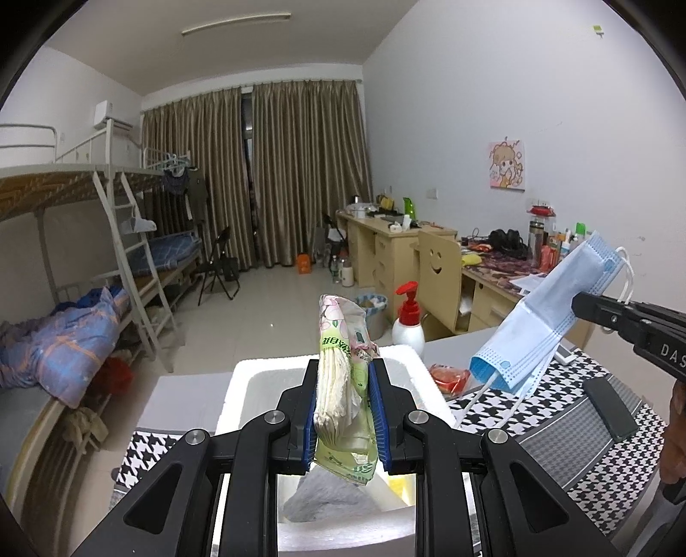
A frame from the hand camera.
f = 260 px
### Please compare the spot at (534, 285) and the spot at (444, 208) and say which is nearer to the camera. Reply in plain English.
Of the spot at (444, 208) and the spot at (534, 285), the one nearer the lens is the spot at (534, 285).

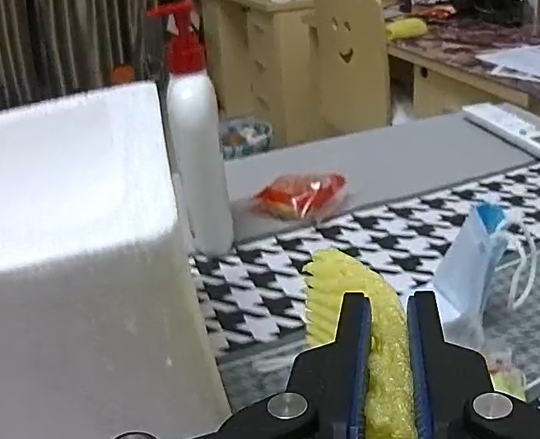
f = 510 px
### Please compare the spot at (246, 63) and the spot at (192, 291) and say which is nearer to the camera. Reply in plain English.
Of the spot at (192, 291) and the spot at (246, 63), the one nearer the lens is the spot at (192, 291).

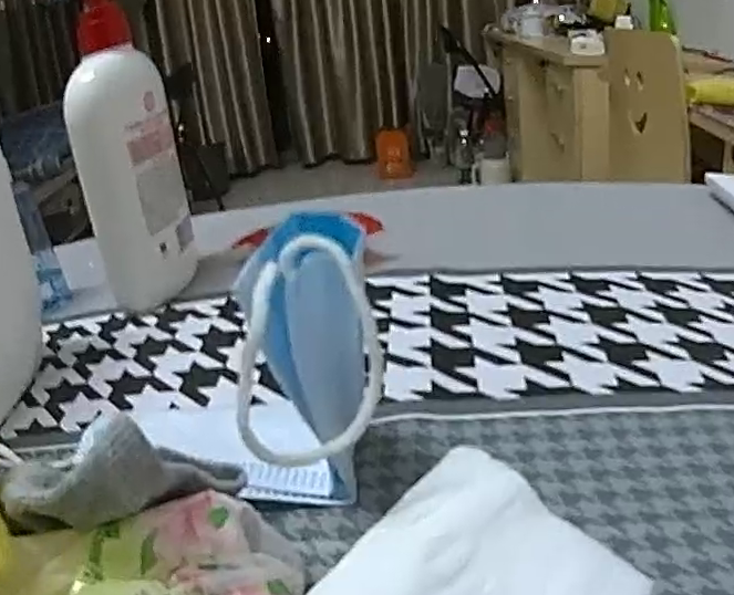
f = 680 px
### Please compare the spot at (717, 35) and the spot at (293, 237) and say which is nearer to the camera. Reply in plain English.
Of the spot at (293, 237) and the spot at (717, 35), the one nearer the lens is the spot at (293, 237).

